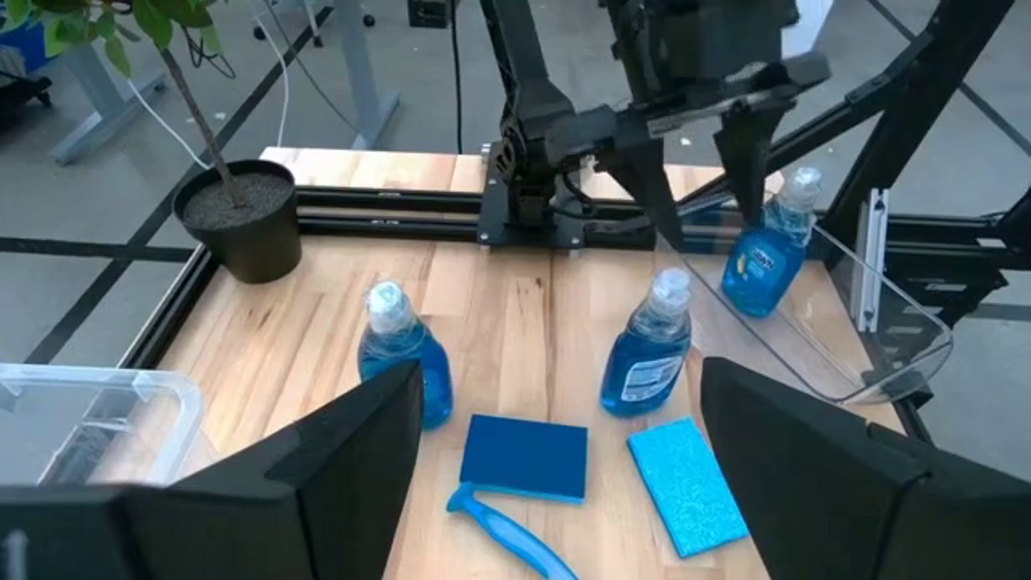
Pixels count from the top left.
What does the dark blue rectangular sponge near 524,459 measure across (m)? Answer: 0.062m
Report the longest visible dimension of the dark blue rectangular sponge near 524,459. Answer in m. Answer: 0.103m
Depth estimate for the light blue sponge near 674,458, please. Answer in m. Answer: 0.443m
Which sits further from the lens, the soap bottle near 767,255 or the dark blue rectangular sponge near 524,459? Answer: the soap bottle
